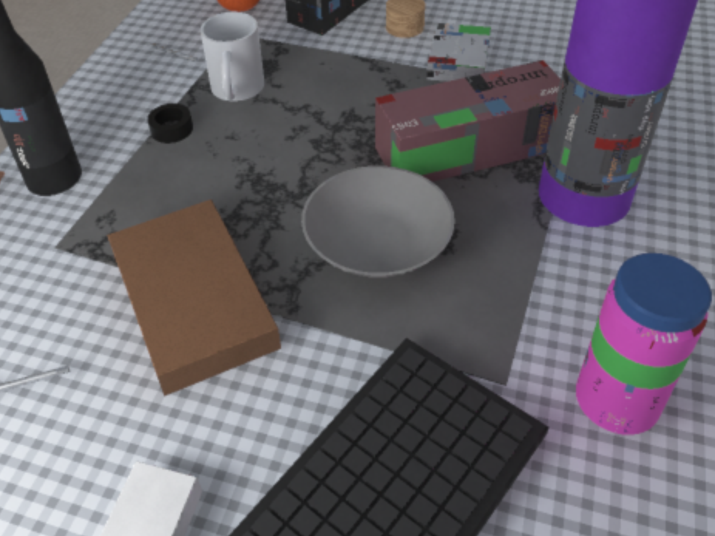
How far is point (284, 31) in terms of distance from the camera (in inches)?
38.55

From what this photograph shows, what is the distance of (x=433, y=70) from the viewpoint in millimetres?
888

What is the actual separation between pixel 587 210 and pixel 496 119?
0.12 meters

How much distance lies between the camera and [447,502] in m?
0.56

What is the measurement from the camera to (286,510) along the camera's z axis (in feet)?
1.80

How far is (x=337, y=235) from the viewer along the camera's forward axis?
73.4 cm

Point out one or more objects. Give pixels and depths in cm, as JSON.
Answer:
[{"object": "mug", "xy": [233, 56], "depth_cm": 83.5}, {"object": "jar", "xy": [641, 342], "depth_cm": 51.5}, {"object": "box", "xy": [144, 532], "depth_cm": 53.3}]

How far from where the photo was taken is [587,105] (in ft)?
2.12

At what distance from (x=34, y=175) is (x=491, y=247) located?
1.520 ft

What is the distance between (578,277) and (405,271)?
0.529ft

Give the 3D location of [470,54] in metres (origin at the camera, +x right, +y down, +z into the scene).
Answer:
(0.132, -0.250, 0.887)

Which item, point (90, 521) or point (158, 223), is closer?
point (90, 521)

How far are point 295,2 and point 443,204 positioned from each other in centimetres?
40.0

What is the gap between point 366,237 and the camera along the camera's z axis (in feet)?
2.40

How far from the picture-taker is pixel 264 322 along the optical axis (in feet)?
2.09

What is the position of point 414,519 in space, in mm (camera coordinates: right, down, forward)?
(38, 171, 547)
